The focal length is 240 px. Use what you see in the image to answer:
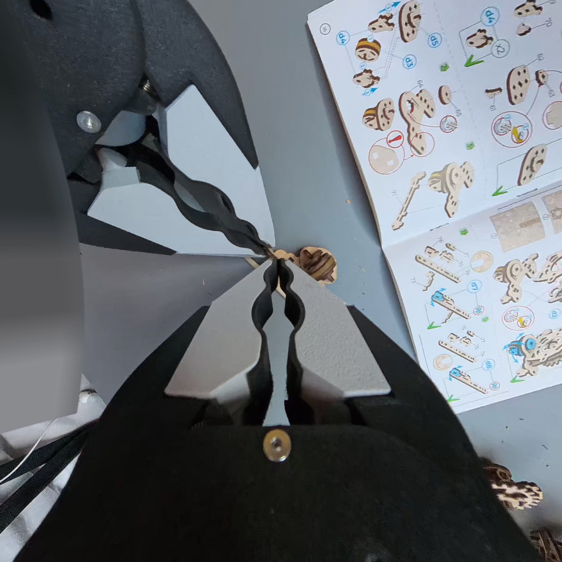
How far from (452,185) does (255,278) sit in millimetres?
143

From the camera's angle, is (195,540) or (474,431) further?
(474,431)

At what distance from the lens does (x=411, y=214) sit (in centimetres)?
15.9

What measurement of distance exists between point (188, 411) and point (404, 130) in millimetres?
185

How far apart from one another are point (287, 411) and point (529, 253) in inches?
8.46

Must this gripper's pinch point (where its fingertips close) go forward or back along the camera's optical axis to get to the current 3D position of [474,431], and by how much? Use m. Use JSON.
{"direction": "forward", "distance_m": 0.047}

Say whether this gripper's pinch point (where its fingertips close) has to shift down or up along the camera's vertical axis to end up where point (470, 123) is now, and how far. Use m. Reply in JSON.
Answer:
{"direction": "up", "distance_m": 0.083}

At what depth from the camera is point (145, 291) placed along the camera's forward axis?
0.613 feet

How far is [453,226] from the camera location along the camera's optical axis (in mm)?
166

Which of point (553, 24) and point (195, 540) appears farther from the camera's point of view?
point (553, 24)

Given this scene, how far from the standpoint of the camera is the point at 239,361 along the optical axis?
0.073 meters

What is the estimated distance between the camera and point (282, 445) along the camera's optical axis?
0.052 metres

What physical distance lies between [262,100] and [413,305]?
17.6cm

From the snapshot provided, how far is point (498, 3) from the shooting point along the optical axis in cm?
13.6

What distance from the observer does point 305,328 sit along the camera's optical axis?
0.085 m

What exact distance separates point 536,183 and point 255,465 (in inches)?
9.03

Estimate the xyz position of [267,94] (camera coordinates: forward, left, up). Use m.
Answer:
(0.155, 0.009, 0.123)

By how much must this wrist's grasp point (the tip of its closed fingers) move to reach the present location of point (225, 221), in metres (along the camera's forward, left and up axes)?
(0.017, 0.038, 0.030)

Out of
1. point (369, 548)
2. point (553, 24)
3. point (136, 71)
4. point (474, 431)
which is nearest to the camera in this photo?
point (369, 548)

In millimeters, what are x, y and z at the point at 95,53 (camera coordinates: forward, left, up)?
(63, 50, 61)

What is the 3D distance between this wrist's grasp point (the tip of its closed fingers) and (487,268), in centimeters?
14.7

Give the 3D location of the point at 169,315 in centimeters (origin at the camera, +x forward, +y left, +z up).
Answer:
(19.0, 9.0, -2.8)

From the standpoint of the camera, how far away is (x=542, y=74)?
138 mm

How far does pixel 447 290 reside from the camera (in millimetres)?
171

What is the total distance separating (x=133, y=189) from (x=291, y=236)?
4.09 inches

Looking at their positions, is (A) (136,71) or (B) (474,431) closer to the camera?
(A) (136,71)

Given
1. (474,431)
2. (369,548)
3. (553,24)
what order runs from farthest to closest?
(474,431) → (553,24) → (369,548)
